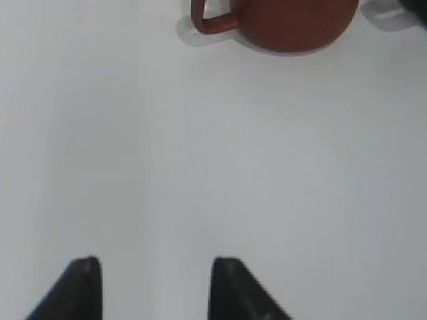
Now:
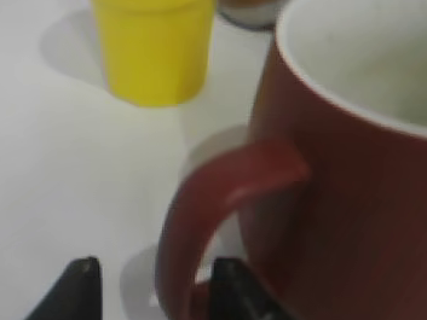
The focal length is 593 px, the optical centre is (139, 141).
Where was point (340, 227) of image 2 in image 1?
out of view
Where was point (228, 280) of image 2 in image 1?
on the gripper
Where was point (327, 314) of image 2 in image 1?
[257, 30]
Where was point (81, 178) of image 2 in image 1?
out of view
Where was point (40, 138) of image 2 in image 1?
out of view
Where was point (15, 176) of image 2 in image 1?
out of view
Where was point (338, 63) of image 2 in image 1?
out of view
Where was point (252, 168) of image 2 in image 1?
out of view
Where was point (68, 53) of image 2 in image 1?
out of view
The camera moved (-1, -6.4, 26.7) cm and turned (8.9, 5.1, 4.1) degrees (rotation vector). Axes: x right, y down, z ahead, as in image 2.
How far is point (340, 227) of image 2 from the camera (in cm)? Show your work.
In image 1: out of view, so can't triangulate
Estimated depth ≈ 14.3 cm
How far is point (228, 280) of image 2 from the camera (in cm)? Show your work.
In image 1: it moves with the camera, so can't triangulate
Estimated depth ≈ 10.5 cm
